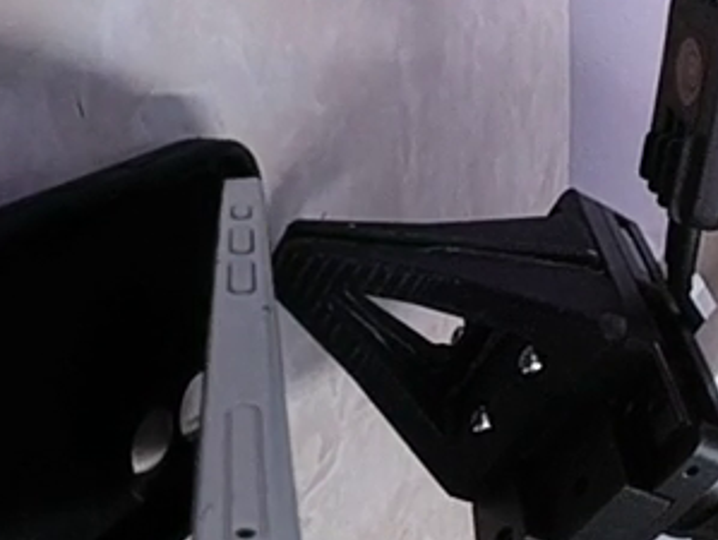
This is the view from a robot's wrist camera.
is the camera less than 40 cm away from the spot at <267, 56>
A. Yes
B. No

A

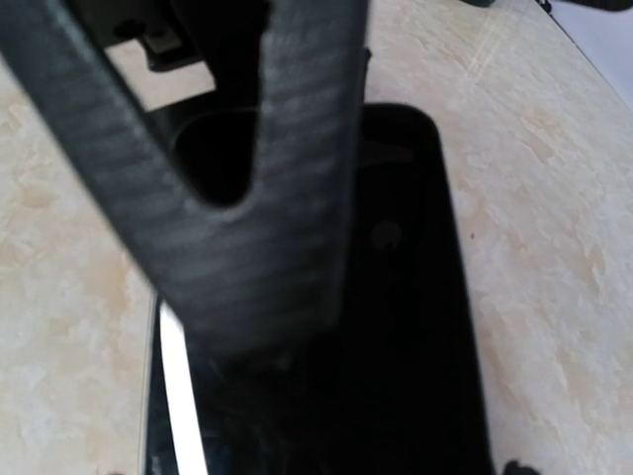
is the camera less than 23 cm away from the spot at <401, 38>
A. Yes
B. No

B

